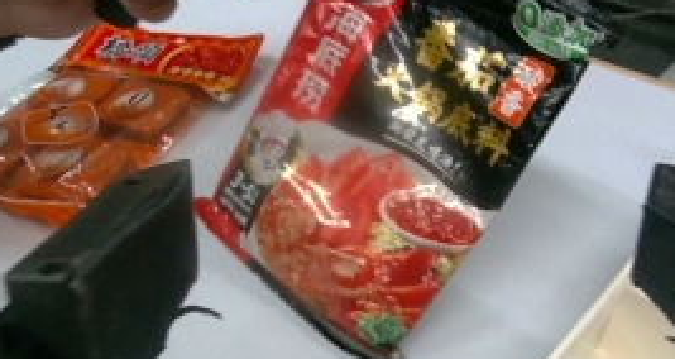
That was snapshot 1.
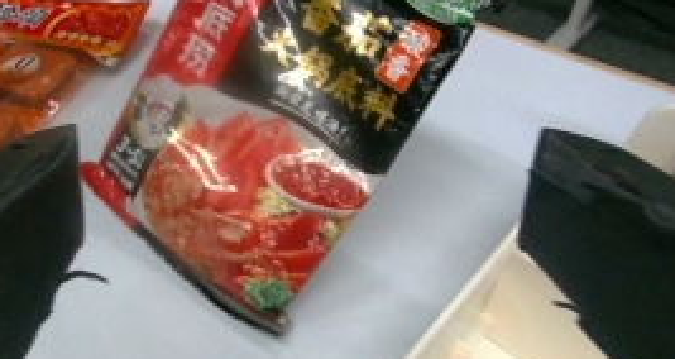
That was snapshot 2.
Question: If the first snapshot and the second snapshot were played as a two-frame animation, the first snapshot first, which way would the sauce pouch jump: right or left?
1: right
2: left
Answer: 2

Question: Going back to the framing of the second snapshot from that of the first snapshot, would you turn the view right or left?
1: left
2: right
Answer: 2

